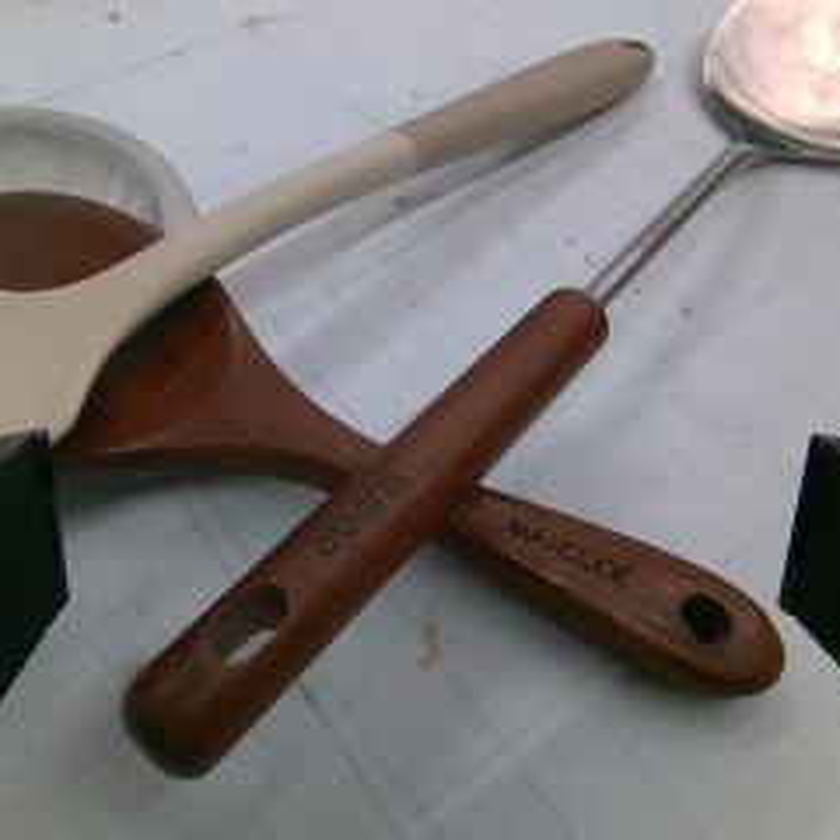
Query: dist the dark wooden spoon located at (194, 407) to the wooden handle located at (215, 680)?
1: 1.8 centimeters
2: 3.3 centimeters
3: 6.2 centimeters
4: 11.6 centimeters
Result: 3: 6.2 centimeters
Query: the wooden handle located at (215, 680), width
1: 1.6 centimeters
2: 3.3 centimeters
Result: 1: 1.6 centimeters
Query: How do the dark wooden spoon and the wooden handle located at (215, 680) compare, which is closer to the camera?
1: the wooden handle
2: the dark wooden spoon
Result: 1: the wooden handle
